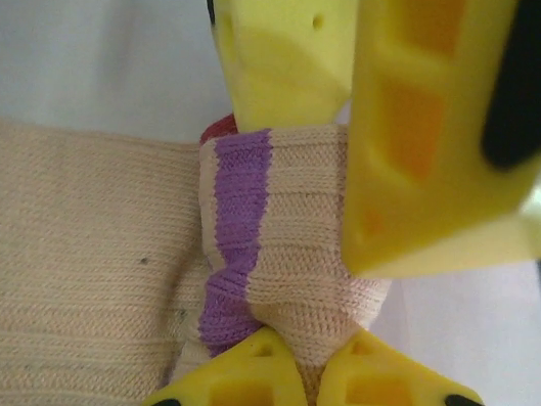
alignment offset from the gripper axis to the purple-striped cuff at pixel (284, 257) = Left: 0.6 cm, then up: 2.7 cm
